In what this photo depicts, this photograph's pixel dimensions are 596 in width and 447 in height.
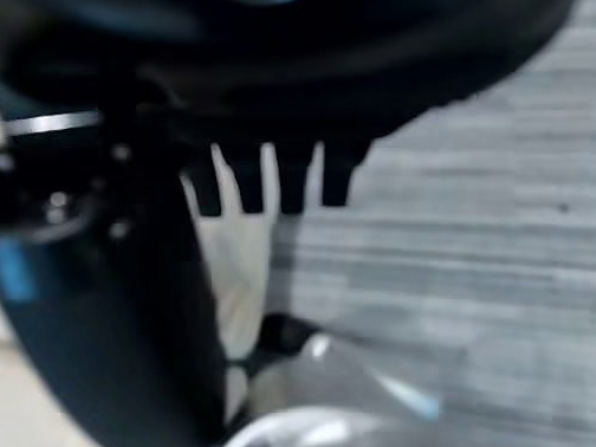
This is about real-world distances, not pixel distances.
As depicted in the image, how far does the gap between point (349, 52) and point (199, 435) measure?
7.9 cm

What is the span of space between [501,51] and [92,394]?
89 millimetres

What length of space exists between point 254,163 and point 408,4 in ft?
0.207

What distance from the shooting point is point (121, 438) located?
2.73 inches

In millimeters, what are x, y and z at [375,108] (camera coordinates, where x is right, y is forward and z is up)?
(14, 66, 21)

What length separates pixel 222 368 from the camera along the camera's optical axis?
0.080 m

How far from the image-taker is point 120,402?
0.202 feet

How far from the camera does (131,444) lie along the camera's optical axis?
6.9 cm

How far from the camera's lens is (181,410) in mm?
70

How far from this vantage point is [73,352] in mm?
54

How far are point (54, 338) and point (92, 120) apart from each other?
1.31 inches

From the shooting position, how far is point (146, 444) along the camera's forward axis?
0.069 meters

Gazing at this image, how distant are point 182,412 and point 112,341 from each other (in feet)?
0.081

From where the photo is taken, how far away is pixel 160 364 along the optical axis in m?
0.061

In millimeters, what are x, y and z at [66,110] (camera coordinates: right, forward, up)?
(-36, 54, 18)

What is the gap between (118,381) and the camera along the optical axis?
0.059 metres

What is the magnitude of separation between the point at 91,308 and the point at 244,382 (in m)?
0.208

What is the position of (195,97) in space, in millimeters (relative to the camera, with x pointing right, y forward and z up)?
(-17, 57, 21)
